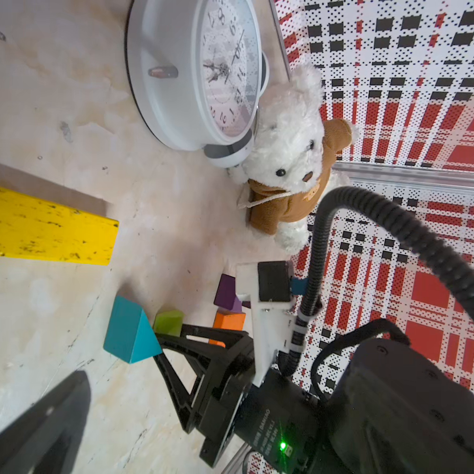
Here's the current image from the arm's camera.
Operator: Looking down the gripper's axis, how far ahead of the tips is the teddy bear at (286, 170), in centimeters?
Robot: about 24.9 centimeters
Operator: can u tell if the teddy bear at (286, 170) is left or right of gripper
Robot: right
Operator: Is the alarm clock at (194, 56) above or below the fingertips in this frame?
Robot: above
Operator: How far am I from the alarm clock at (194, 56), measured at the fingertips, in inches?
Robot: about 6.5 inches
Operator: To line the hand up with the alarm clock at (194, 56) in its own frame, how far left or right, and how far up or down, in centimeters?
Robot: 1.4 centimeters to the left, 10.5 centimeters up
